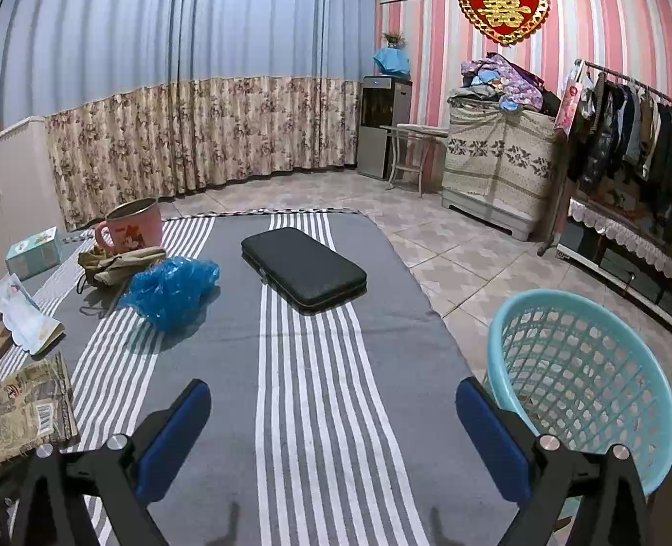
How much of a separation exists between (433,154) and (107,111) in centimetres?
262.6

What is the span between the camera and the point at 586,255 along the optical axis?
1.431 m

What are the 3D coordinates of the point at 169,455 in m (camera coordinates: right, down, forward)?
(-0.049, 0.052, 0.065)

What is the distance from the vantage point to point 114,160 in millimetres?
1672

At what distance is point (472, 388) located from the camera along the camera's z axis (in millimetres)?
91

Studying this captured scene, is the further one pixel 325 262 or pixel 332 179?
pixel 332 179

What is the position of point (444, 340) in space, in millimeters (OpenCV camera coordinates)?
(96, 59, 247)

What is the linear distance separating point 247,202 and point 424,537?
2142 millimetres

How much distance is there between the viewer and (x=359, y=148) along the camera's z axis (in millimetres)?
2861

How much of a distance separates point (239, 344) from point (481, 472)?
0.668ft

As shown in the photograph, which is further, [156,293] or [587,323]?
[587,323]

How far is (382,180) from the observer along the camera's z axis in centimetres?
274.1

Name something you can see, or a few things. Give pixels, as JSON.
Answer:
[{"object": "light-blue plastic lattice basket", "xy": [589, 376]}]

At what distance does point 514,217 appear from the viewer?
68.13 inches

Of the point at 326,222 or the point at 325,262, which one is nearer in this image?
the point at 325,262

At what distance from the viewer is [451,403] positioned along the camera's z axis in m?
0.188

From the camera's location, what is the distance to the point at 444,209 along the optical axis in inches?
83.60

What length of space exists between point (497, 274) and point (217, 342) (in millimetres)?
1427
